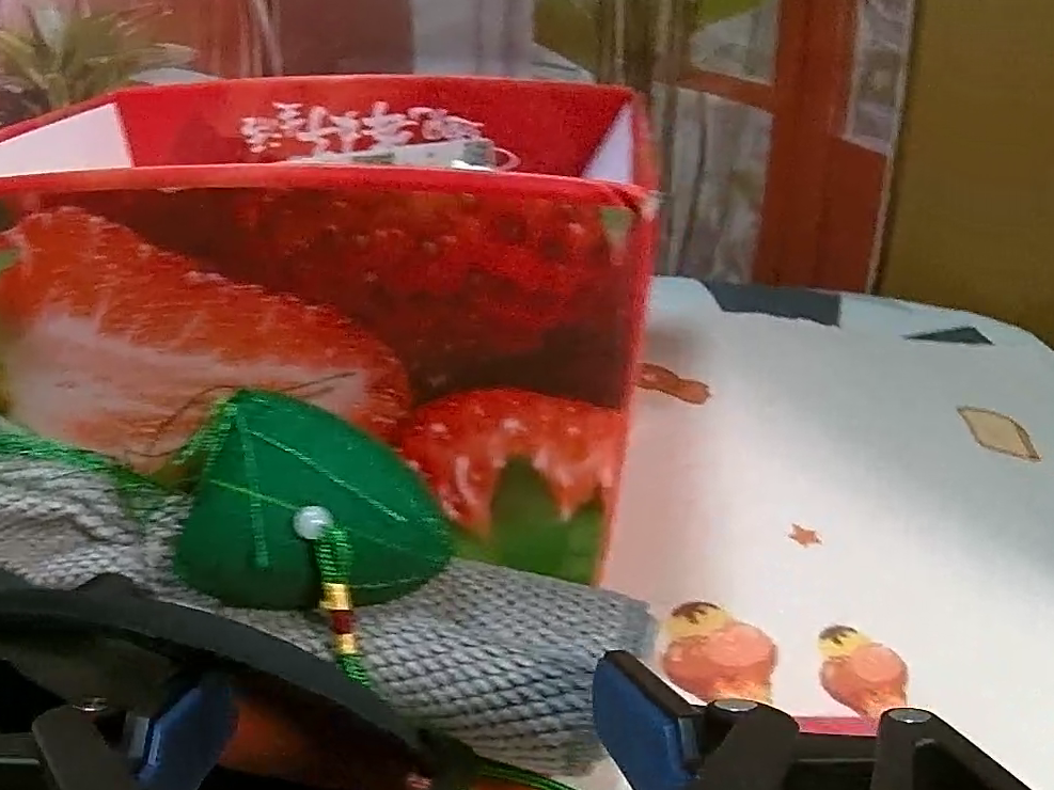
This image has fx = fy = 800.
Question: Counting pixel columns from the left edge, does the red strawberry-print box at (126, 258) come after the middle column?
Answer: No.

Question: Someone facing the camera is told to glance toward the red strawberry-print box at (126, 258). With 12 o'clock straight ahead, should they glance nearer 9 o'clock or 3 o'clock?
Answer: 3 o'clock.

